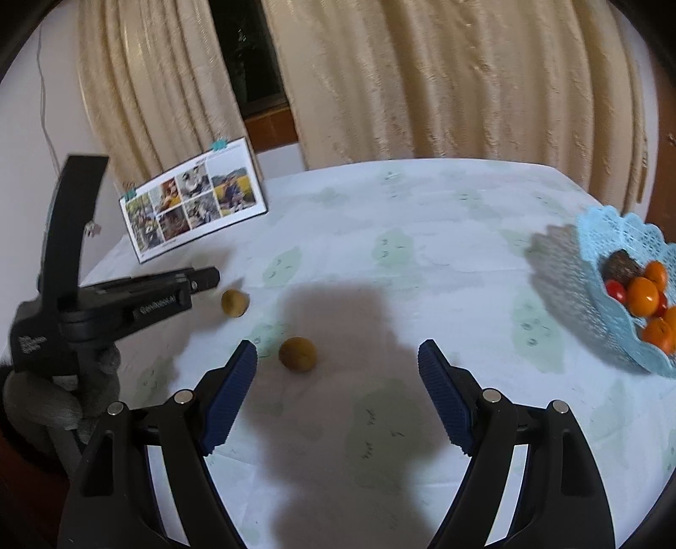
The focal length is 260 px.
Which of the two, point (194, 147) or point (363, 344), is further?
point (194, 147)

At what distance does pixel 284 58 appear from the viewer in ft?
1.50

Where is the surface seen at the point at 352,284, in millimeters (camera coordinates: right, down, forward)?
(16, 6, 243)

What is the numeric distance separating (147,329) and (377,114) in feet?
2.00

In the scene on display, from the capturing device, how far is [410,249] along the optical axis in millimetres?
263

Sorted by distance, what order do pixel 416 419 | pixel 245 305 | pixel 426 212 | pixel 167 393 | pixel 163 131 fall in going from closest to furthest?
pixel 416 419, pixel 167 393, pixel 245 305, pixel 426 212, pixel 163 131

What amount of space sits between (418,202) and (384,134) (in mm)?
311

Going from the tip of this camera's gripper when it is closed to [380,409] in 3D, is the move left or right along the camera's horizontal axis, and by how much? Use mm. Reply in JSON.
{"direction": "right", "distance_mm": 27}

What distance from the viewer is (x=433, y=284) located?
0.22 m

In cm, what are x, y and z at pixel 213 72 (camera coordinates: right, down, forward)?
(-33.4, -56.1, 48.5)

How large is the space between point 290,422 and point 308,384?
0.100ft

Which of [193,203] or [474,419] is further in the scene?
[193,203]

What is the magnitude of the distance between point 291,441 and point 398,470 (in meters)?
0.07

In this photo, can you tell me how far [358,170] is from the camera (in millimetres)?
449

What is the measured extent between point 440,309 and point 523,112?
742 mm

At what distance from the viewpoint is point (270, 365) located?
19.0 cm

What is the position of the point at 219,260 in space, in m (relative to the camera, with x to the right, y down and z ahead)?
(-0.162, -0.024, 0.338)

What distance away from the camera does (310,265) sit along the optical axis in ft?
0.92

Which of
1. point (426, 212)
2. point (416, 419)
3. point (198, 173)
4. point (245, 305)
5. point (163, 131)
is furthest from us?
point (163, 131)

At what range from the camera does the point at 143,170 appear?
0.72 meters

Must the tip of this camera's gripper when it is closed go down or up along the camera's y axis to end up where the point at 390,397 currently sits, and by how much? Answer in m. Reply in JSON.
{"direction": "down", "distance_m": 0.040}

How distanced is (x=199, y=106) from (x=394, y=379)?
0.78 metres

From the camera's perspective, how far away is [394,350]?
177 mm

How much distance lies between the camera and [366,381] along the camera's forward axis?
0.16m

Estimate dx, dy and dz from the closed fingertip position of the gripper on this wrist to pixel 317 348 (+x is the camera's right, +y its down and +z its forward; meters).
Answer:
(-0.015, 0.018, 0.065)

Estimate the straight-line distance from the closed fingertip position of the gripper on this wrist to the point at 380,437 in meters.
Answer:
0.06

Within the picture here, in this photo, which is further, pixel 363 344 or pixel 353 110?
pixel 353 110
